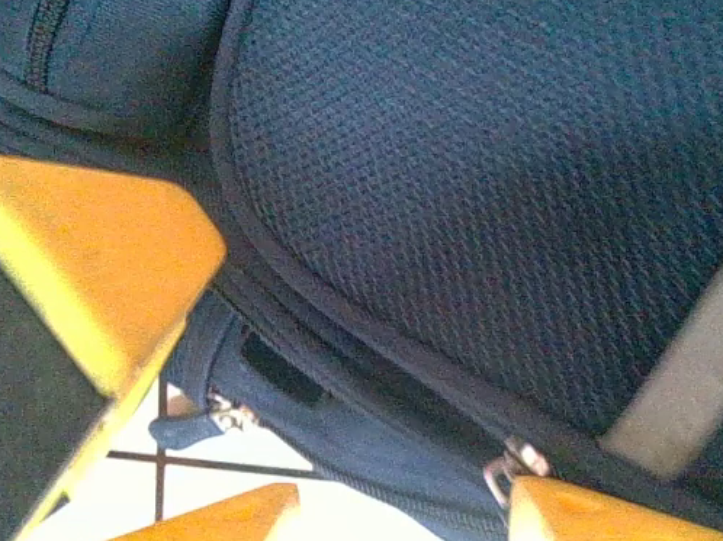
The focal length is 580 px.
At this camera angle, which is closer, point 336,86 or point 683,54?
point 683,54

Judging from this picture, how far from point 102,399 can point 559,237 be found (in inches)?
2.58

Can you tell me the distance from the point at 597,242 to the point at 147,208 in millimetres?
68

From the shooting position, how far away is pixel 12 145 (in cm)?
14.8

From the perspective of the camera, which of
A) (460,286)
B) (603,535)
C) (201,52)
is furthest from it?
(201,52)

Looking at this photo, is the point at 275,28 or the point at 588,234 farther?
the point at 275,28

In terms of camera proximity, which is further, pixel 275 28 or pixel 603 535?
pixel 275 28

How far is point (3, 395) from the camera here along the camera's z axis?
6.7 cm

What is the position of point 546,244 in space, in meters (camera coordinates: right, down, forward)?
(0.028, -0.004, 0.084)

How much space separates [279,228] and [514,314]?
44mm

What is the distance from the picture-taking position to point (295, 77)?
103mm

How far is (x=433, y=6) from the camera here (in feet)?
0.31

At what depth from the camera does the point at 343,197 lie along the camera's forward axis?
9.8 centimetres

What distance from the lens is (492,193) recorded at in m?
0.09

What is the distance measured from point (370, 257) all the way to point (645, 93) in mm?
47

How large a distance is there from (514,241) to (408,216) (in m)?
0.02

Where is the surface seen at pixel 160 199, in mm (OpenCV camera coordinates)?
(-32, -11, 94)

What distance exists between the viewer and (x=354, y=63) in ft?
0.33

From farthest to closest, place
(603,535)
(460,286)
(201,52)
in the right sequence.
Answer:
1. (201,52)
2. (460,286)
3. (603,535)

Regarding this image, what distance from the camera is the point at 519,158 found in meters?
0.09

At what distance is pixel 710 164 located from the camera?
7.6cm

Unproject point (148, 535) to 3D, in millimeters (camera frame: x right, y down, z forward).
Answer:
(-27, 34, 72)
